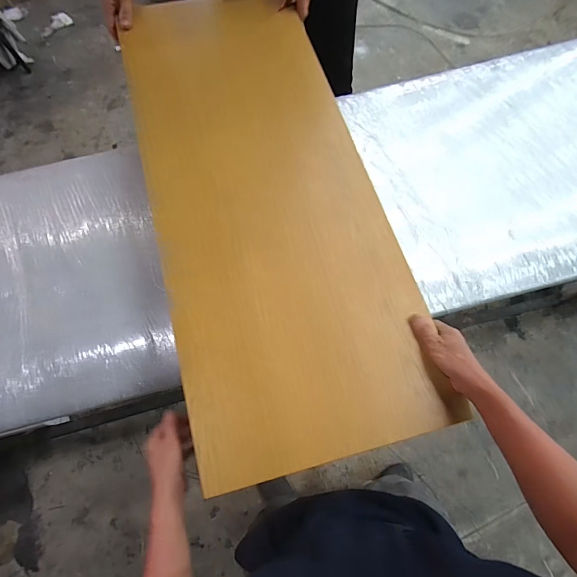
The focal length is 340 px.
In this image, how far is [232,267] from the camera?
0.558 m

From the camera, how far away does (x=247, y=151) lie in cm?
67.5

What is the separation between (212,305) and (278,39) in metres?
0.665

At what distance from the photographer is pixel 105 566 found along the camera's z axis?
3.670 ft

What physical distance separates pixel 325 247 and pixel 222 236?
0.173 m

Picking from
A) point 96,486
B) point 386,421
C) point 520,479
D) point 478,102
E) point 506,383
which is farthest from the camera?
point 506,383

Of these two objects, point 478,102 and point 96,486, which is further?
point 96,486

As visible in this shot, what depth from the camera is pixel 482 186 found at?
0.792 meters

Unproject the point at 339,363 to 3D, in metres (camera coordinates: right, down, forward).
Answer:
(0.075, 0.114, 0.501)

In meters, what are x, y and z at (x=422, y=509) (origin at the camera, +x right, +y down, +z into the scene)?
(0.217, 0.360, 0.529)

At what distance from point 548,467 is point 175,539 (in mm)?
451

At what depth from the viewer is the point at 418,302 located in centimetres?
55.0

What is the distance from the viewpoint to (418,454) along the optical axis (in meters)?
1.251

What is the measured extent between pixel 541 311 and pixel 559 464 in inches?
51.28

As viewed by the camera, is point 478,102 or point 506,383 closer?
point 478,102

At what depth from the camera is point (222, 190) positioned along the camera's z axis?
61.7 centimetres

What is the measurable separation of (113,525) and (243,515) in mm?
492

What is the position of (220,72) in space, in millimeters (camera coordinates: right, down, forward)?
(-150, -462, 782)

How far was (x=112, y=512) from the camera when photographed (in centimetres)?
117.9

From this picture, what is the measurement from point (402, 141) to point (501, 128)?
9.60 inches

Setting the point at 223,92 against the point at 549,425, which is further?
the point at 549,425

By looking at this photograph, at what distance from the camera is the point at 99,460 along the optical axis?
4.093 ft

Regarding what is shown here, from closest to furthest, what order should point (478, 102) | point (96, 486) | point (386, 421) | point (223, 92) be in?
point (386, 421) < point (223, 92) < point (478, 102) < point (96, 486)
